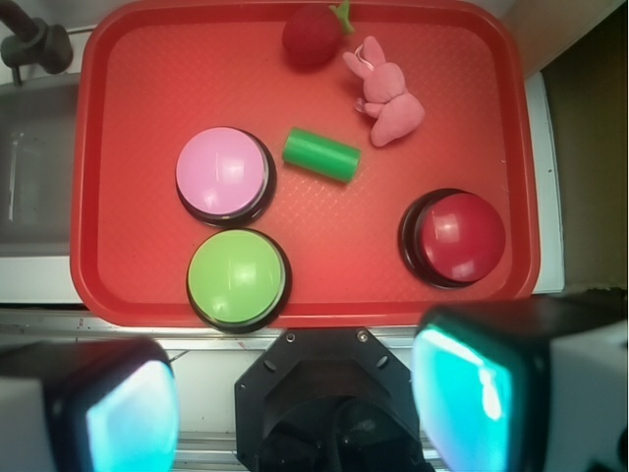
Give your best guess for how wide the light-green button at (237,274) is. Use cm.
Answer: Somewhere near 7.7 centimetres.
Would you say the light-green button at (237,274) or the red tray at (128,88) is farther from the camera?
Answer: It would be the red tray.
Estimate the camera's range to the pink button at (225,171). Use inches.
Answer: 9.9 inches or so.
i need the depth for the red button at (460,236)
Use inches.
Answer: I'd say 9.5 inches.
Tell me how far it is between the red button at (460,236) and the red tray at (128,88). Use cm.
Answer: approx 31.5 centimetres
